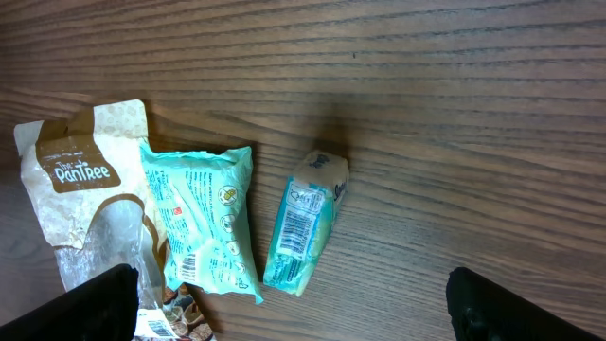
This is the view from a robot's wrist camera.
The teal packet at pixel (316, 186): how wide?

0.030 m

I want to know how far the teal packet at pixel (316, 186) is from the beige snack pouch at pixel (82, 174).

0.211 m

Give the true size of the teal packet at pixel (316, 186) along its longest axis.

0.083 m

